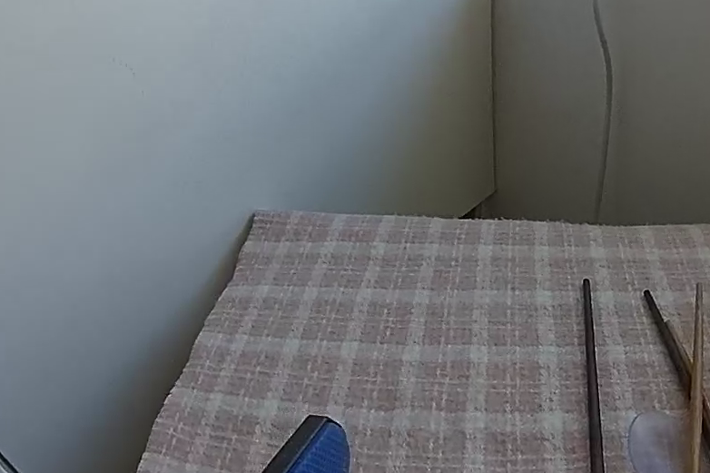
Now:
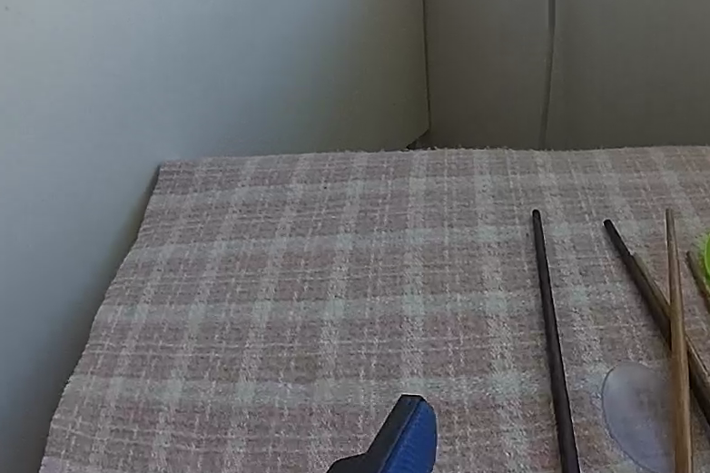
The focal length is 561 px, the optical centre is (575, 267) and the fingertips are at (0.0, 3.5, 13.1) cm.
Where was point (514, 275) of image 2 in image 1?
[564, 334]
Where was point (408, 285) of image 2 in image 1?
[475, 337]
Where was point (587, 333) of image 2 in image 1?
[622, 385]
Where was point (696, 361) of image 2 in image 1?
out of view
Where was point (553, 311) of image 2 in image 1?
[595, 365]
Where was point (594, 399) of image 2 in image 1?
[622, 437]
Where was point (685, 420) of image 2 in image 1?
[695, 459]
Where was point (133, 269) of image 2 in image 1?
[230, 303]
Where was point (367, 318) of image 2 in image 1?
[440, 361]
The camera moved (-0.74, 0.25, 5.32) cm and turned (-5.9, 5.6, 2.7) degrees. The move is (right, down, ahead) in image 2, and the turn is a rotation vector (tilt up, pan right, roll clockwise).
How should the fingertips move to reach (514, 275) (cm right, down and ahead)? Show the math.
Match in image 1: (564, 334)
Lens distortion: small
Without the rotation = (564, 334) rotated by (5.9, -5.6, -2.7) degrees = (511, 278)
Disparity in x = 511 − 514 = -3 px, too small to triangulate
Depth by eye ≈ 26.4 cm
Right of the camera = (x − centre x) × depth / focal length = (514 − 575) × 26.4 / 561 = -2.9 cm
Down from the camera = (y − centre y) × depth / focal length = (275 − 267) × 26.4 / 561 = 0.4 cm
From the fingertips = (right, down, depth) − fingertips = (-2.9, 0.4, 26.4) − (0.0, 3.5, 13.1) = (-2.9, -3.1, 13.3) cm
Would the fingertips close on that exact spot? no
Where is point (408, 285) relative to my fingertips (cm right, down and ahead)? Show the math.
Match in image 1: (475, 337)
Lens distortion: too large to triangulate
Depth by eye ≈ 25.2 cm
Right of the camera ≈ -7.8 cm
Down from the camera ≈ 0.8 cm
From the fingertips = (right, down, depth) − fingertips = (-7.8, 0.8, 25.2) − (0.0, 3.5, 13.1) = (-7.8, -2.7, 12.1) cm
Would the fingertips close on that exact spot? no
